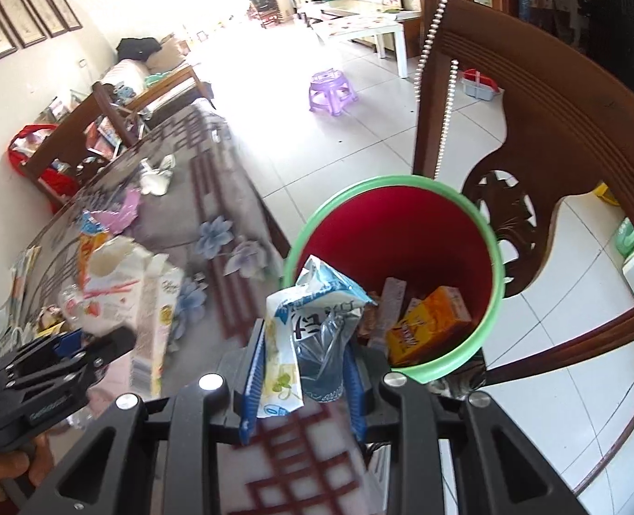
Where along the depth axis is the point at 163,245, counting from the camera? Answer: about 14.6 inches
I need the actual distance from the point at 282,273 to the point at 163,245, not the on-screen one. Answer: about 7.3 inches
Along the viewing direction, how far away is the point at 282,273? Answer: about 13.4 inches
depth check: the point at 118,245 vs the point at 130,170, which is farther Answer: the point at 130,170
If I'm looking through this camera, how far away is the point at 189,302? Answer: about 12.1 inches
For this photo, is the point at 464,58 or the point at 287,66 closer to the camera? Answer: the point at 464,58
